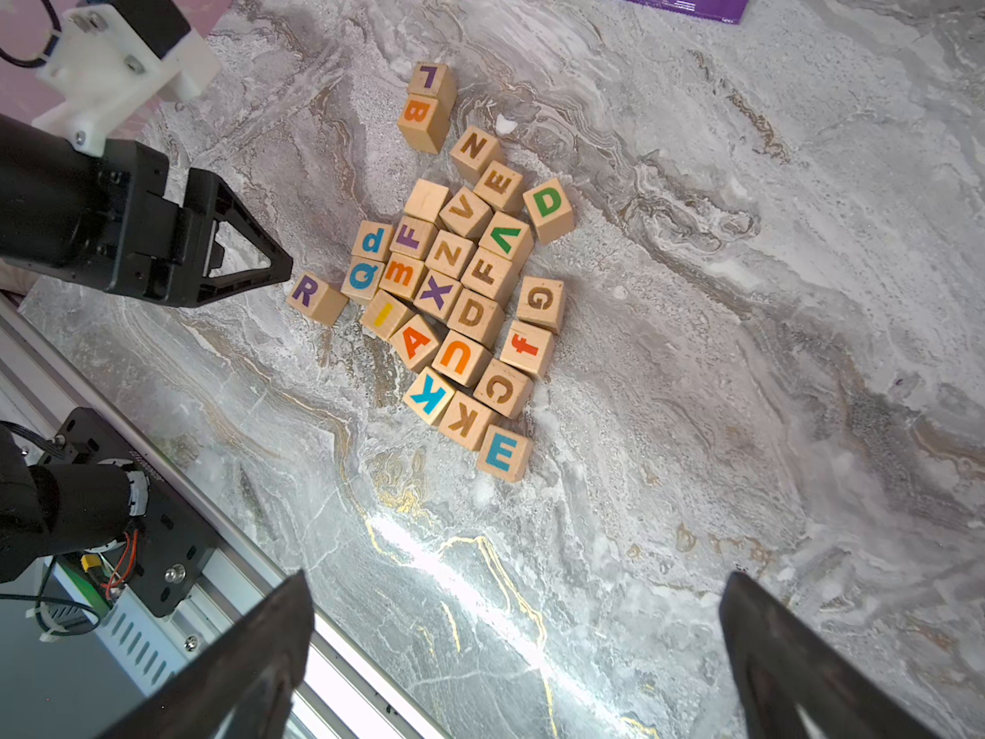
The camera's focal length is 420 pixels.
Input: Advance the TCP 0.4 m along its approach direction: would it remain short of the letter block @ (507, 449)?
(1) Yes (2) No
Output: 2
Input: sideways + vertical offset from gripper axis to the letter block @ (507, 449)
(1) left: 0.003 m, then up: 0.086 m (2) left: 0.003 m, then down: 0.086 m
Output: 2
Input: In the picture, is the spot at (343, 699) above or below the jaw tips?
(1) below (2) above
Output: 1
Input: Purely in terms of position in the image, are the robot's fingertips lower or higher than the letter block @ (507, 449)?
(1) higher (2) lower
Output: 2
